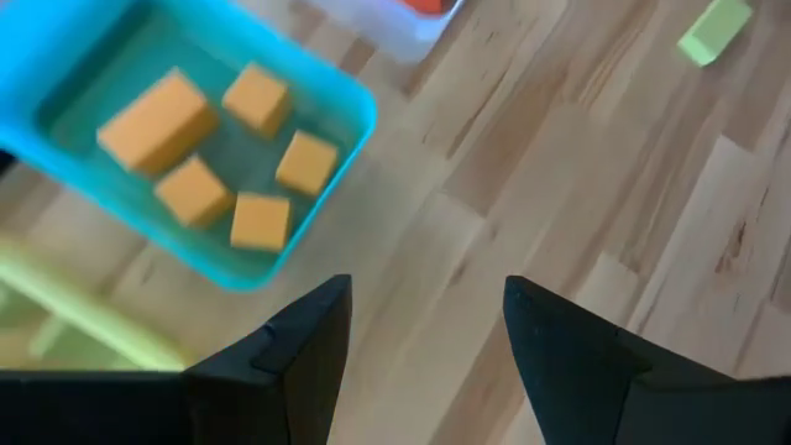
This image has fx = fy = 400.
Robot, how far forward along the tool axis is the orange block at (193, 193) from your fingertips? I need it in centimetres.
12.9cm
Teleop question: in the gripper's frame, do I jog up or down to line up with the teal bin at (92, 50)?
up
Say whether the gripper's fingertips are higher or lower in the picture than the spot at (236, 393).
higher
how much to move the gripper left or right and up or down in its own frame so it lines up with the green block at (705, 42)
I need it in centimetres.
23.9cm to the right, 8.6cm up
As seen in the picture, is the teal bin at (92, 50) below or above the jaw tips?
above
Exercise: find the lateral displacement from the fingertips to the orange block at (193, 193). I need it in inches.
5.1in to the left
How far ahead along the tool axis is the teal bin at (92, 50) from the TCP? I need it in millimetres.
173mm
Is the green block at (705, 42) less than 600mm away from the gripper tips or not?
yes
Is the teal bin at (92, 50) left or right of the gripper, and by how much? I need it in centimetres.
20.3cm to the left
